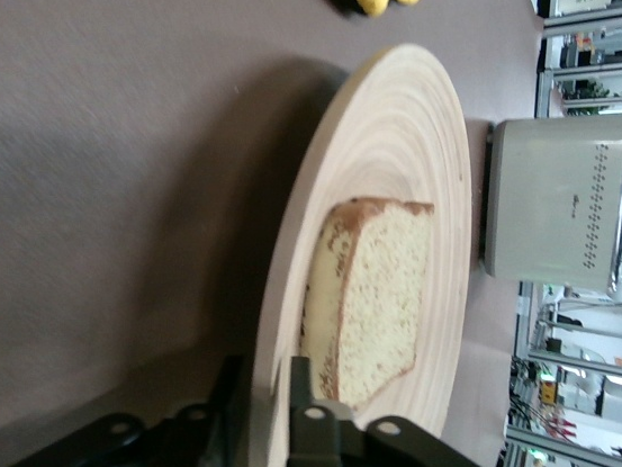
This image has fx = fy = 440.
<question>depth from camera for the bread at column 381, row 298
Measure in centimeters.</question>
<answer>22.3</answer>
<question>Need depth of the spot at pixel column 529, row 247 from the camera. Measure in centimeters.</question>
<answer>64.7</answer>
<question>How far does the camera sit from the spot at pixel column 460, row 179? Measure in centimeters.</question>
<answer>34.9</answer>
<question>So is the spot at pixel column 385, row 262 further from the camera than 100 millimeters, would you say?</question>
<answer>yes</answer>
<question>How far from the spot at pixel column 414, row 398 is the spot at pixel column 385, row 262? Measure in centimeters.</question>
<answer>15.8</answer>
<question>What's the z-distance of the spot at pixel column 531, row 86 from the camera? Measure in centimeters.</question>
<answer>111.4</answer>
